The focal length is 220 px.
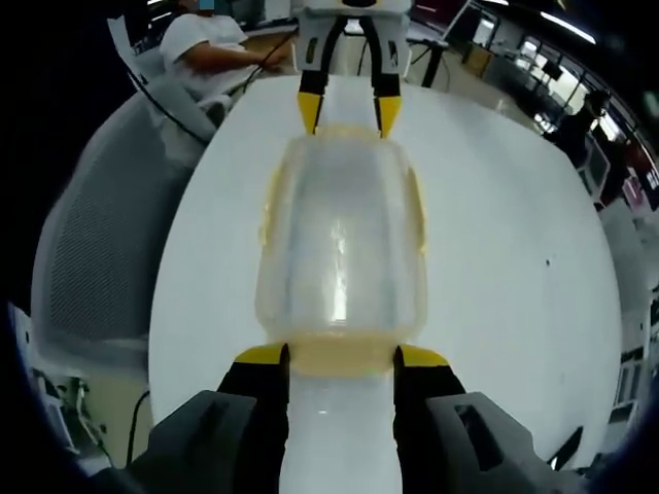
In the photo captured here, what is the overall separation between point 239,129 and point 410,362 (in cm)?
40.5

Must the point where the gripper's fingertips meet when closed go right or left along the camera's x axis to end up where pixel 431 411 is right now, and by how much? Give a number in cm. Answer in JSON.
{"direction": "right", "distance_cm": 1.8}

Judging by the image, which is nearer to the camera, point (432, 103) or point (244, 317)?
point (244, 317)

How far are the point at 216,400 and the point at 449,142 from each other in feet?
1.43

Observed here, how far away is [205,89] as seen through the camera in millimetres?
536

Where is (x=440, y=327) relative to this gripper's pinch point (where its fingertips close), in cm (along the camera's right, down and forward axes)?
(9.4, 2.5, 7.1)

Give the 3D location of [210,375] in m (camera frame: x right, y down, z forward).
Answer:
(-0.131, 0.128, 0.168)

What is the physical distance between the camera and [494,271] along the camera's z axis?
0.744 feet

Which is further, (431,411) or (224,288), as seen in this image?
(224,288)

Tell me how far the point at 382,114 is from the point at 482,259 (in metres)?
0.21

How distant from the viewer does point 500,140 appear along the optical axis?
361 millimetres

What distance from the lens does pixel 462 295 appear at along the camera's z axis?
21.3 cm

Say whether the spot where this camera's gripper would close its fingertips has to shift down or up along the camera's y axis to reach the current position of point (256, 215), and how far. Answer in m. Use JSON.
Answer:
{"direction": "up", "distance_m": 0.096}

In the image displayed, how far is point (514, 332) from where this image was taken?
0.638 feet

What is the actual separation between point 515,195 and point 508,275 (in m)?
0.17

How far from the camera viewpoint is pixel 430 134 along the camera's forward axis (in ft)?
1.07

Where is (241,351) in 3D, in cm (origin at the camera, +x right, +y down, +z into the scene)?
(-9.5, 9.9, 18.2)

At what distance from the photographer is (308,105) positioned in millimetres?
161

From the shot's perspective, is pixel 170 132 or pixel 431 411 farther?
pixel 170 132

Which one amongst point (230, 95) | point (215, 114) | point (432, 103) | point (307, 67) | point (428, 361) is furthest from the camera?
point (230, 95)

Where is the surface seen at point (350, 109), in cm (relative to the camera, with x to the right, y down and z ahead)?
(2.2, -25.9, 34.0)

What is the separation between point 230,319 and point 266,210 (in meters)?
0.13

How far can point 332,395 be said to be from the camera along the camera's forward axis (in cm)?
17.1

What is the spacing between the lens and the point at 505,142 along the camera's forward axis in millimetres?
360

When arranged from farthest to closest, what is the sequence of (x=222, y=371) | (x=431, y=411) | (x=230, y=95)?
(x=230, y=95), (x=222, y=371), (x=431, y=411)

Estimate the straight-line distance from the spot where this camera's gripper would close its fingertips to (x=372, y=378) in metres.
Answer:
0.09

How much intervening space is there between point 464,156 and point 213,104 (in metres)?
0.70
